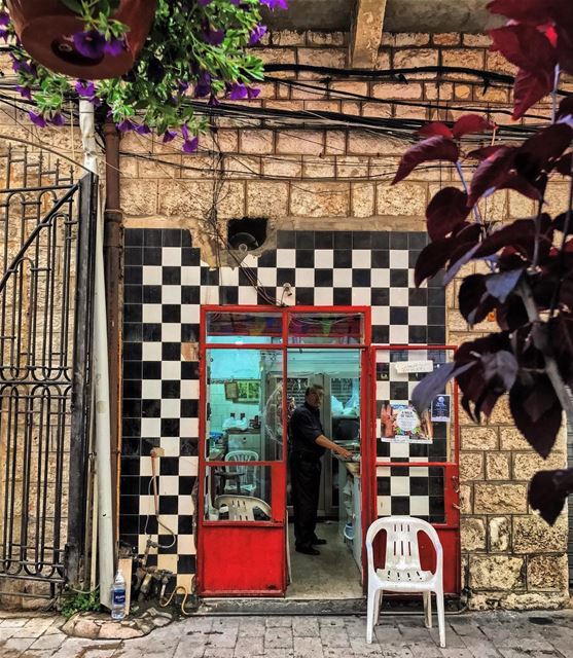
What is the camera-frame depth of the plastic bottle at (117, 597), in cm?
444.1
